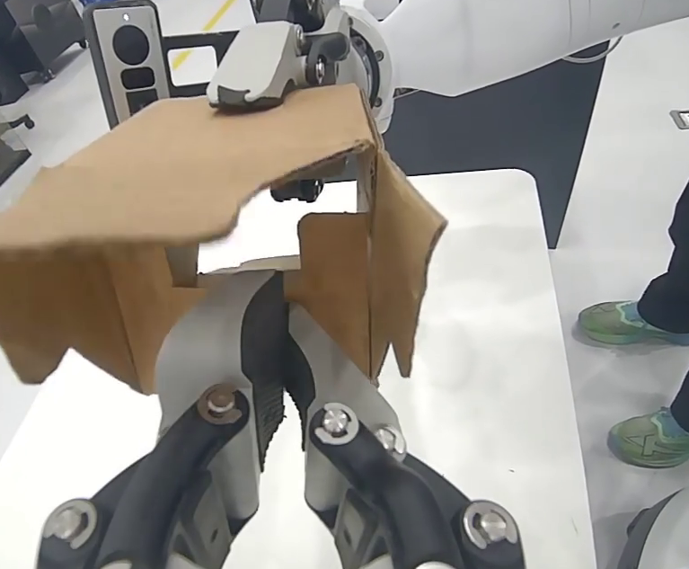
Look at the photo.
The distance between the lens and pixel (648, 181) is 1.512m.
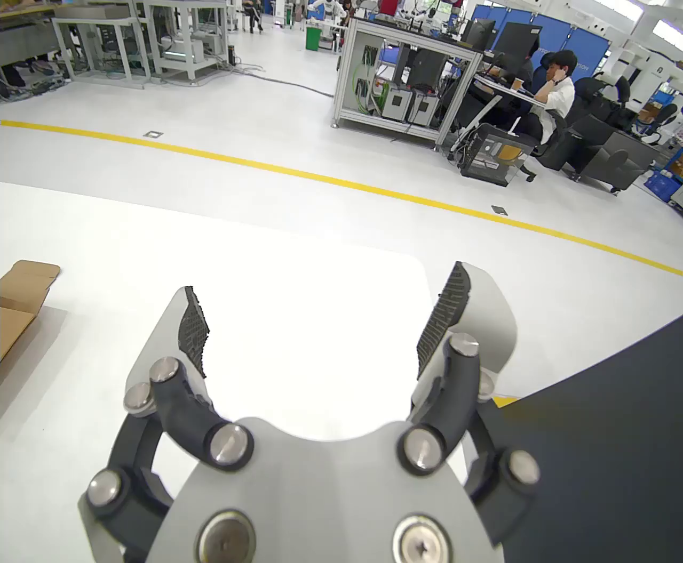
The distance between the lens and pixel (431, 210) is 1.869m.
